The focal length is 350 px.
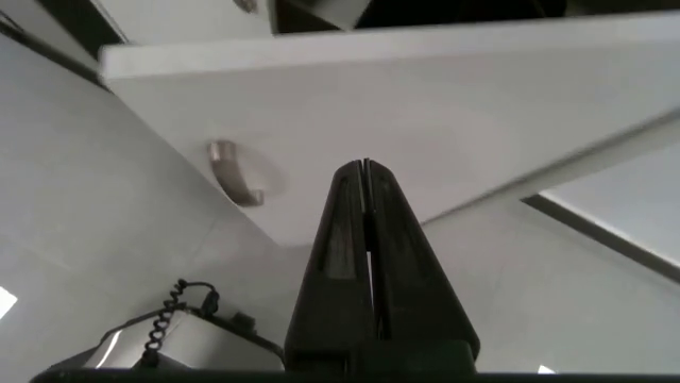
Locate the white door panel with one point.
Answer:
(446,96)

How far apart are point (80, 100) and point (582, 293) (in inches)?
61.07

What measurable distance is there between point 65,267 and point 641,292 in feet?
5.154

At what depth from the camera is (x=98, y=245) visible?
95.0 centimetres

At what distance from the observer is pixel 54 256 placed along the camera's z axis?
94.2 centimetres

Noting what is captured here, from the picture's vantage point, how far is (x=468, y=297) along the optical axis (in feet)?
3.084

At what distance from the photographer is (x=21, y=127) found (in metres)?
1.019

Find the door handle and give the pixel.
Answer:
(236, 176)

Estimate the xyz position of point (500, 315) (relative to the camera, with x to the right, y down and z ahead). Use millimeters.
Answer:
(434, 333, 929)

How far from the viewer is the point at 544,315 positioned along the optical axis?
93.0cm

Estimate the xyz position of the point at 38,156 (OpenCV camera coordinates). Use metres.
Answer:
(-0.874, -0.100, 0.999)

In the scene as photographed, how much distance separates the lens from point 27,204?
0.970 meters

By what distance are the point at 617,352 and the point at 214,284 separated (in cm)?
108.6

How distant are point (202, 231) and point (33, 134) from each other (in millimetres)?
593

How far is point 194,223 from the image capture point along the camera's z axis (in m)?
0.970

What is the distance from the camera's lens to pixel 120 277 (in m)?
0.934
